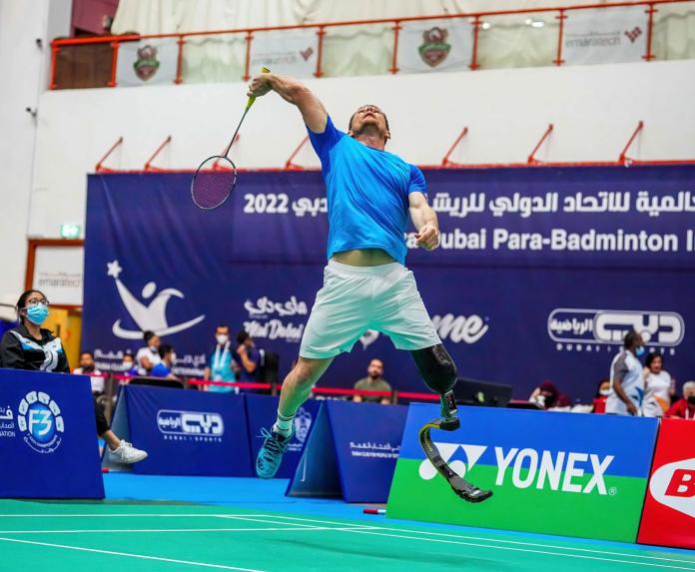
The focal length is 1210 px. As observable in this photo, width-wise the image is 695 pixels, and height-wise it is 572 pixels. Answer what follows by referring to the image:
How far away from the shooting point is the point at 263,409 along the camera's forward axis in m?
14.4

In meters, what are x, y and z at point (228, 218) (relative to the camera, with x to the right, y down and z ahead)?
(-2.13, -1.21, 21.66)

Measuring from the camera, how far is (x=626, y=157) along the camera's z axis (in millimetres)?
19453

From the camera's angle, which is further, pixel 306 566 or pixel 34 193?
pixel 34 193

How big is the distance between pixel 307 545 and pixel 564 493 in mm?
2785

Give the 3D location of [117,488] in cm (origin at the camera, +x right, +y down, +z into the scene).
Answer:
(-206, 182, 1088)

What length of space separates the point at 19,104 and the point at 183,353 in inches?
274

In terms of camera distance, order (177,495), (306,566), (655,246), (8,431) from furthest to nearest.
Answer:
(655,246) > (177,495) > (8,431) > (306,566)

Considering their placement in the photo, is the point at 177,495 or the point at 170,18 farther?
the point at 170,18

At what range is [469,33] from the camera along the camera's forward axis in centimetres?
2050

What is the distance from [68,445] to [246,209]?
1240 centimetres

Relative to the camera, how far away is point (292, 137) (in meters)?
22.3

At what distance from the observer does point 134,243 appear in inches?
878

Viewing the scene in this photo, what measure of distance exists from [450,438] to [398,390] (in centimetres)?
1020

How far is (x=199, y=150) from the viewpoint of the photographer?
76.1ft

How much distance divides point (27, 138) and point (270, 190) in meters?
6.45

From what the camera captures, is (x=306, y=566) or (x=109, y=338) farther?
(x=109, y=338)

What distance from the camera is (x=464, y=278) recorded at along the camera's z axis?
1969cm

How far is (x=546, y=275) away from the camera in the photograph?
19.1 metres

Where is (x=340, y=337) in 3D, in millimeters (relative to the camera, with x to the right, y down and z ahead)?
(-44, 304, 7109)

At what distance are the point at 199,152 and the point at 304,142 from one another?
2.29 m

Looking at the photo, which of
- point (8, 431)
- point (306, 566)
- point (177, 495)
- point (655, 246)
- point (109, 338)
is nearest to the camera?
point (306, 566)

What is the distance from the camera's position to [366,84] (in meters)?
21.4
